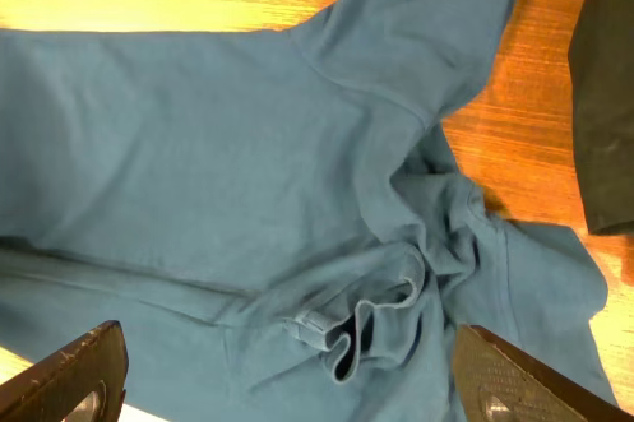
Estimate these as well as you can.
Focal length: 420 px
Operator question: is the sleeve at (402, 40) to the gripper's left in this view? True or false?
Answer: false
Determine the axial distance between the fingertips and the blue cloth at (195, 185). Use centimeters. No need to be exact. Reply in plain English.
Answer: Depth-wise, along the approach, the blue cloth at (195, 185) lies in front of the fingers by 28 centimeters.
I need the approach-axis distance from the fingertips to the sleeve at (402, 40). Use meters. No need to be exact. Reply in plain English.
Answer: The along-axis distance from the fingertips to the sleeve at (402, 40) works out to 0.31 meters.
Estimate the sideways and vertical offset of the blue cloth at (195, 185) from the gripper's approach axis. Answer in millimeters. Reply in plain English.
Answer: The in-plane displacement from the gripper axis to the blue cloth at (195, 185) amounts to 96 millimeters left and 82 millimeters down.
